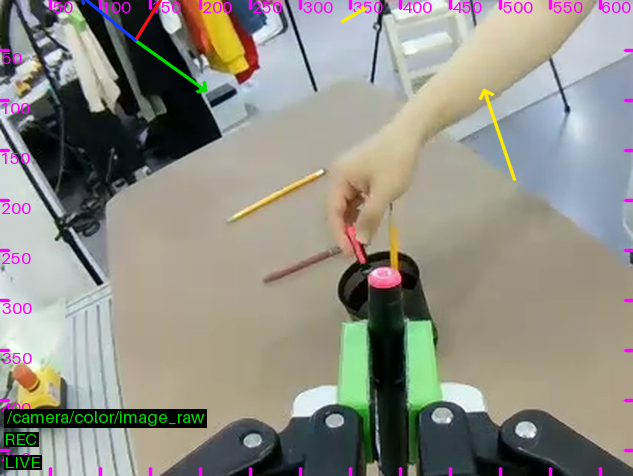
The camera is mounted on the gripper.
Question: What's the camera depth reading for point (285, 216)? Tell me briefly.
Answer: The depth is 852 mm.

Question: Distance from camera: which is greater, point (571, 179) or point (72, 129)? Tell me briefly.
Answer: I think point (72, 129).

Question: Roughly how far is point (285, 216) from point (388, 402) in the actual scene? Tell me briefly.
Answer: About 725 mm, straight-line.

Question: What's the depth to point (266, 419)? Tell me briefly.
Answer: 579 mm, roughly.

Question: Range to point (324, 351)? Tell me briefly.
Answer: Close to 626 mm.

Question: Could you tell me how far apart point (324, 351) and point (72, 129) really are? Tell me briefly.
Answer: About 3169 mm apart.

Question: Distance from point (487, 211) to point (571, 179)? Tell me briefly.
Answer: ~1627 mm

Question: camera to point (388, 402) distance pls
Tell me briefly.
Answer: Approximately 134 mm.

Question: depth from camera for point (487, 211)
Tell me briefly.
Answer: It's 706 mm away.

